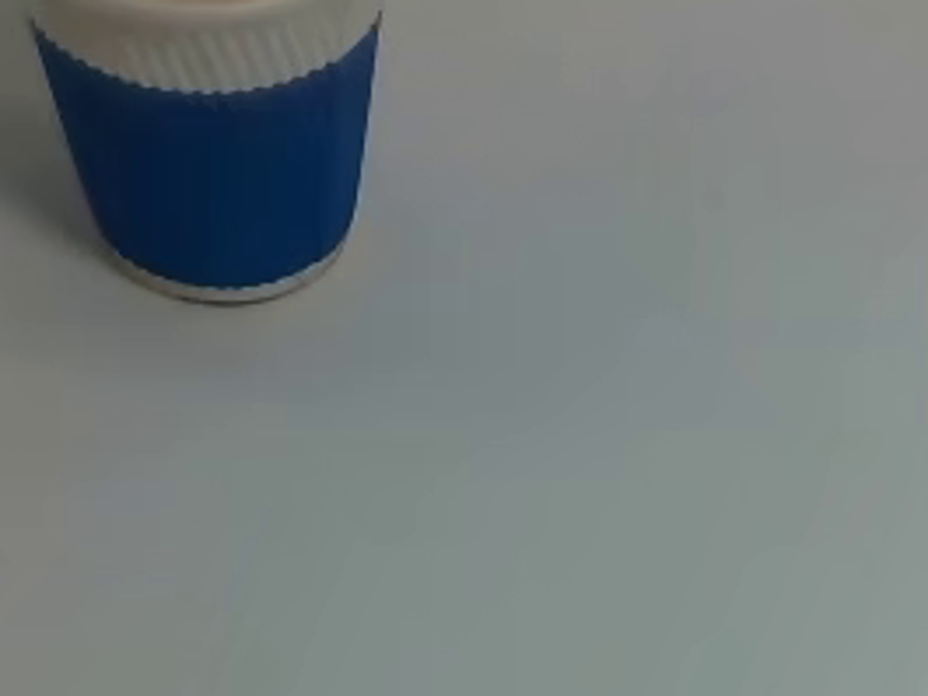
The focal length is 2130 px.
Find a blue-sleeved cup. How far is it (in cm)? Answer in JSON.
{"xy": [194, 47], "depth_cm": 31.9}
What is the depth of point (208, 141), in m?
0.337
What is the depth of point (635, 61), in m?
0.428
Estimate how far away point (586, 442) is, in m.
0.366
